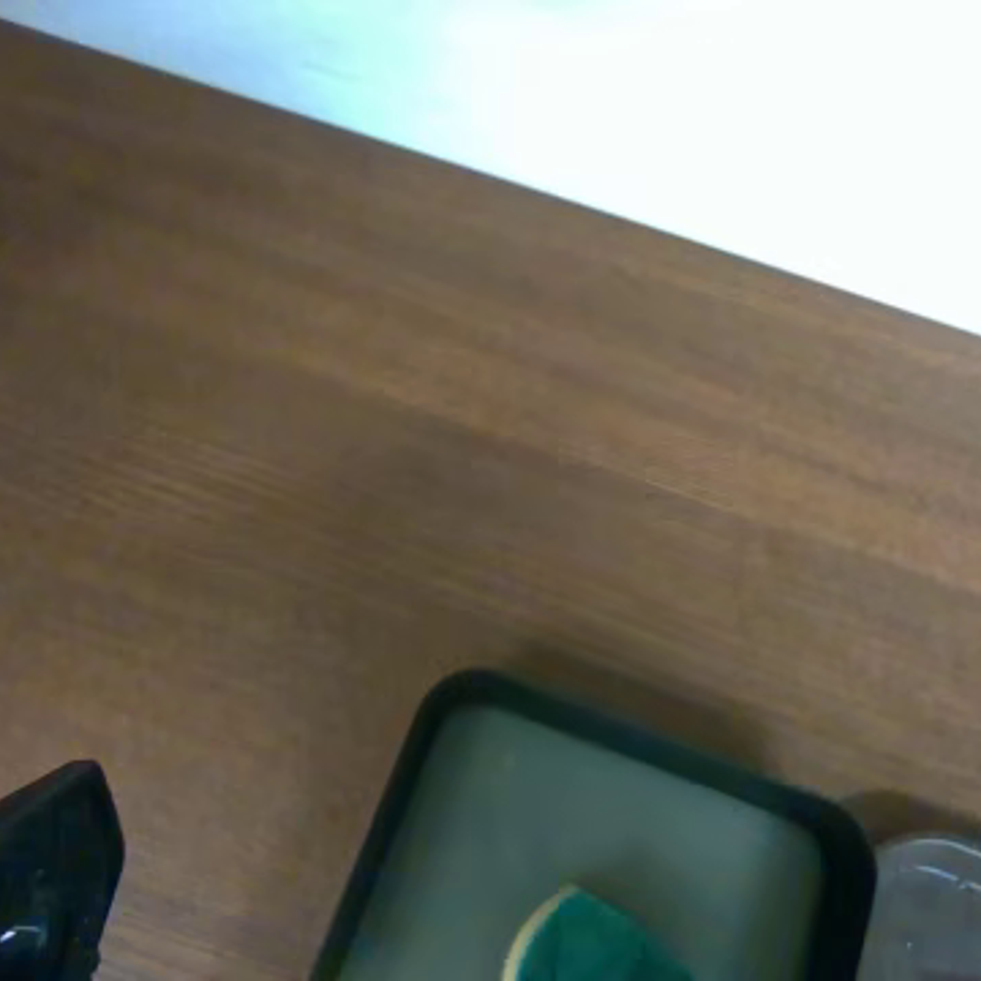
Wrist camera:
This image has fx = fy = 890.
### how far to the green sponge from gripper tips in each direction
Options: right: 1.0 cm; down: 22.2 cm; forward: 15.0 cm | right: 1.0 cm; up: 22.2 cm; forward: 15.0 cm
right: 1.0 cm; down: 22.2 cm; forward: 15.0 cm

